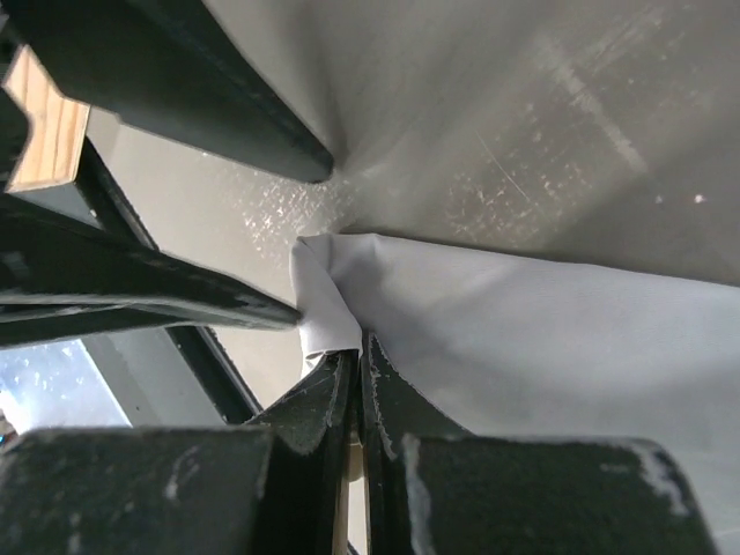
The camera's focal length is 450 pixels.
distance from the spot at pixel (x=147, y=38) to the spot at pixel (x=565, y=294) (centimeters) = 10.7
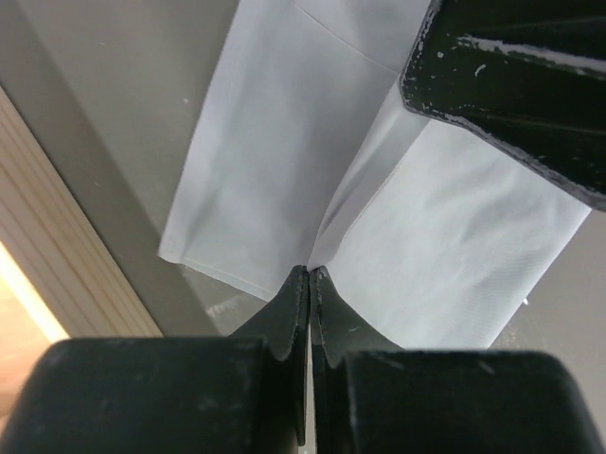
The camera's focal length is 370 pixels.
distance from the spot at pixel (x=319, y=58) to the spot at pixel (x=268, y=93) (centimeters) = 2.5
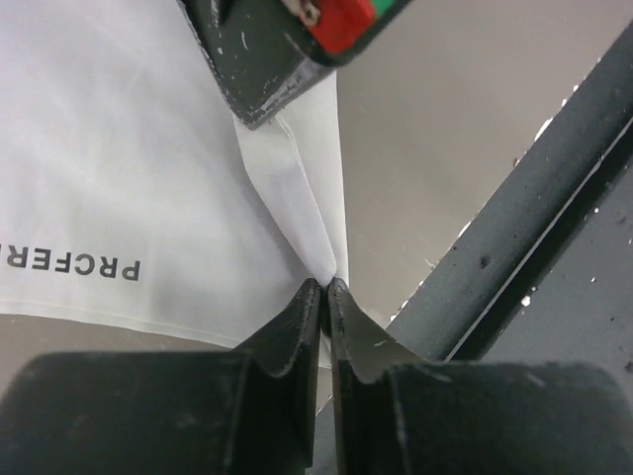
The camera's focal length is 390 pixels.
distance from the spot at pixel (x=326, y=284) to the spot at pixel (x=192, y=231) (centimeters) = 5.6
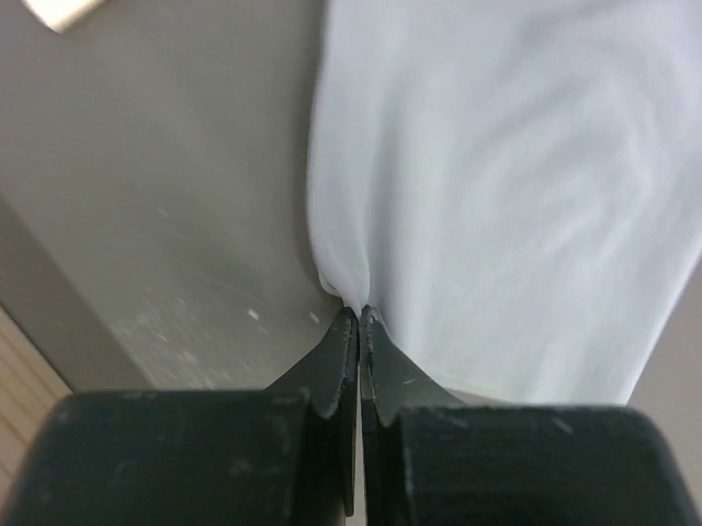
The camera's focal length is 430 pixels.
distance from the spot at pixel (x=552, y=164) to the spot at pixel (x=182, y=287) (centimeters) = 13.7
